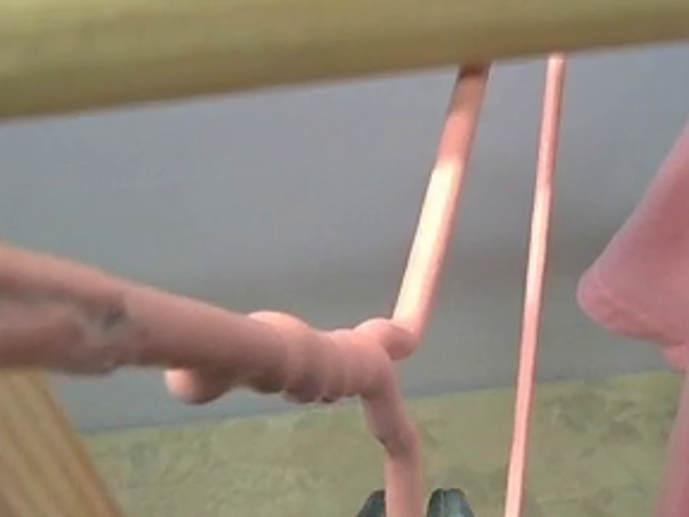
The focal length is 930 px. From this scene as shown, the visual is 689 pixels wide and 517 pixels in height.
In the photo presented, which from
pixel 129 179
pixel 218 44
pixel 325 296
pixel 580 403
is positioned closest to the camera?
pixel 218 44

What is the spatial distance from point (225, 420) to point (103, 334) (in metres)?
0.672

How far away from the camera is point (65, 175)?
575 mm

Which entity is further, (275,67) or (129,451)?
(129,451)

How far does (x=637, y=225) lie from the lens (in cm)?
42.7

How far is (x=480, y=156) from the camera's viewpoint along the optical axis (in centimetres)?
57.9

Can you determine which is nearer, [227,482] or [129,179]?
[129,179]

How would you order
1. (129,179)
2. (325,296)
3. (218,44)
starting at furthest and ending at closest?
(325,296) > (129,179) > (218,44)

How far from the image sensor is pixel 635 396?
71.7cm

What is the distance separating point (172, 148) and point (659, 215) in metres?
0.289

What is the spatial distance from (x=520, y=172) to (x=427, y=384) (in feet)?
0.717

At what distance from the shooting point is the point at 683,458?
41.7 centimetres

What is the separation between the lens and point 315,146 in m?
0.570

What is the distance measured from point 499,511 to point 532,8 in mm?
607

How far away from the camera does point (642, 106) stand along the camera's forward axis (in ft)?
1.825

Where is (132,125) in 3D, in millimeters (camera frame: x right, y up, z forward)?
(-118, 74, 555)

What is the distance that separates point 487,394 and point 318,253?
199 millimetres

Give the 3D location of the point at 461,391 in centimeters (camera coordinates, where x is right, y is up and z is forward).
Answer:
(9.5, -10.8, 73.9)

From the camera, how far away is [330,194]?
59.7cm

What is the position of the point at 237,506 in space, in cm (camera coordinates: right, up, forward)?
(-7.8, -18.3, 68.7)

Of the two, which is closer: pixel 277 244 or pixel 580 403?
pixel 277 244

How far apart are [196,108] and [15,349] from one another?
481mm

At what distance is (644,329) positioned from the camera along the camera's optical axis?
1.501ft
